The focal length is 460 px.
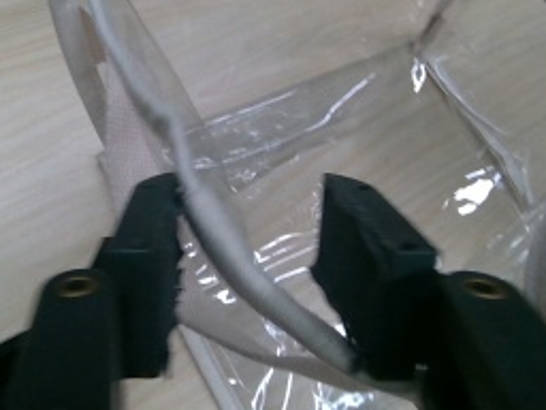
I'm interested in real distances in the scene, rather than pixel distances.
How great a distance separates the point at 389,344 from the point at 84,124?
23.6cm

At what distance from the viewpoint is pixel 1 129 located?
0.248 metres

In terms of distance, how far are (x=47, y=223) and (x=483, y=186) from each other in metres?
0.284

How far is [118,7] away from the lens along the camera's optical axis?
28.8cm

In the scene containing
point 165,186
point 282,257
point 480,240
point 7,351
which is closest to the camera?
point 7,351

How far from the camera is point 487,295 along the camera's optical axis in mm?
74

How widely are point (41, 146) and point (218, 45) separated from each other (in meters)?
0.133

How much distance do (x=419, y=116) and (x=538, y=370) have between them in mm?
299

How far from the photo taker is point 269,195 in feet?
0.944

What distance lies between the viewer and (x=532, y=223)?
0.342 metres

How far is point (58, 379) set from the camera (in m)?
0.051

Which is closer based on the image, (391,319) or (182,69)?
(391,319)

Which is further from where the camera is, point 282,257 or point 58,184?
point 282,257

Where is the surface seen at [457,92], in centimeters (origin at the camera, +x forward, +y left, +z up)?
(35.5, -13.3, 8.2)

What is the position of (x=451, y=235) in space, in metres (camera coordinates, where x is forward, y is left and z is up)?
(0.319, -0.114, -0.020)

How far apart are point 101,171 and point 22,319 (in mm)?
90

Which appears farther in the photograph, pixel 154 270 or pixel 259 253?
pixel 259 253

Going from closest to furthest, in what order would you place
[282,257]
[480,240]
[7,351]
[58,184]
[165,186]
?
[7,351], [165,186], [58,184], [282,257], [480,240]

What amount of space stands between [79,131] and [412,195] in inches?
8.51

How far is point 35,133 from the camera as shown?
0.253 metres

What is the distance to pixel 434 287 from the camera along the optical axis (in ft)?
0.258

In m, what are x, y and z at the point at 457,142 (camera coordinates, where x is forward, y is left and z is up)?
(0.342, -0.127, 0.045)

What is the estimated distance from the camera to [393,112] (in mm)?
333
